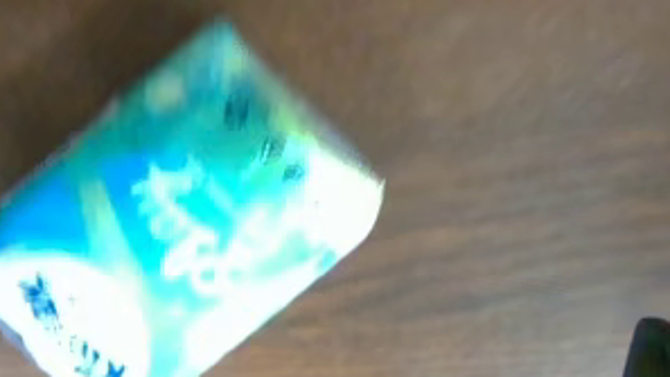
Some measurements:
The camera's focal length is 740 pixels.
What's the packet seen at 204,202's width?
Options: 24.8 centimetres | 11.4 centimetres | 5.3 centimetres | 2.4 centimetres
5.3 centimetres
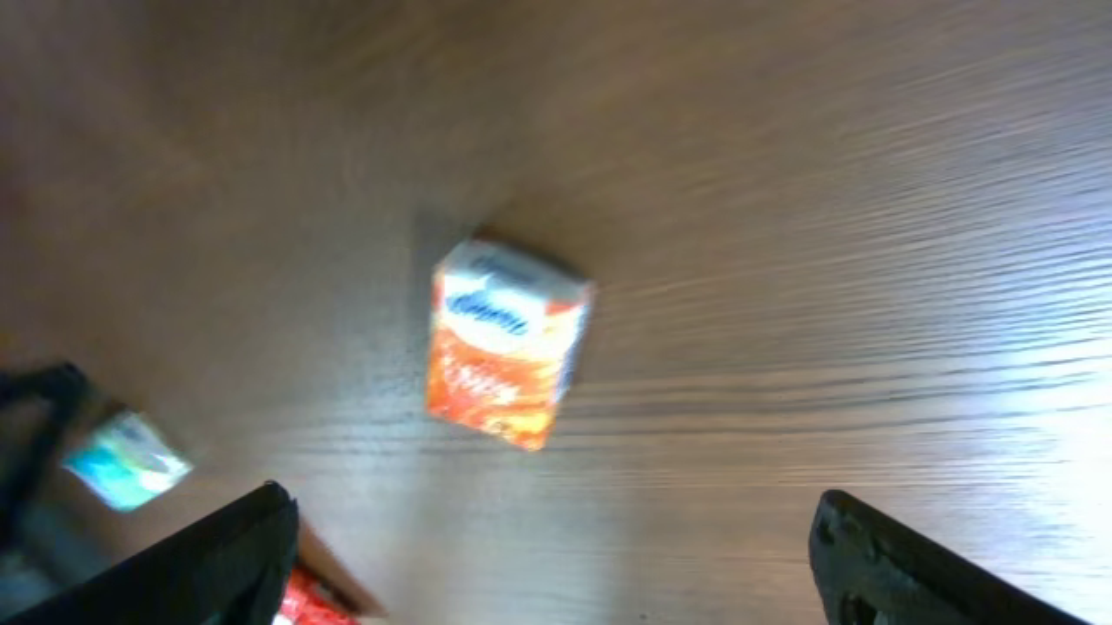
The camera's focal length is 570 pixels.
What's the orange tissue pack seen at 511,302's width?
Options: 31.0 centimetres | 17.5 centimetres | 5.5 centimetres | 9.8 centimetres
5.5 centimetres
